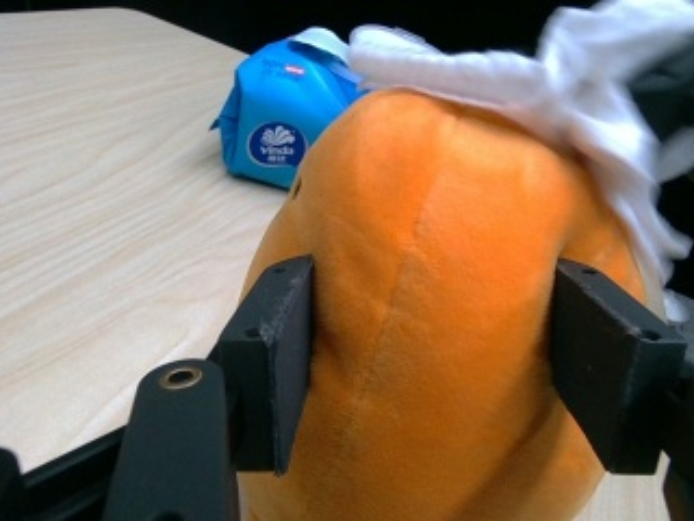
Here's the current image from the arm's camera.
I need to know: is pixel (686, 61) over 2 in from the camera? Yes
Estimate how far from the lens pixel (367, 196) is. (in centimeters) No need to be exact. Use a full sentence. Relative to the camera, pixel (367, 196) sits at a depth of 8 cm.
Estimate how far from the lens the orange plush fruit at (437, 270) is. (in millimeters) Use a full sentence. The orange plush fruit at (437, 270) lies at roughly 80 mm from the camera.
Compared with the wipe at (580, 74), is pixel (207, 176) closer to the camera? No
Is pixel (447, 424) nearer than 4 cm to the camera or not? No
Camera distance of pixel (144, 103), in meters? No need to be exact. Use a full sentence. The camera sees pixel (144, 103) at a depth of 0.37 m.
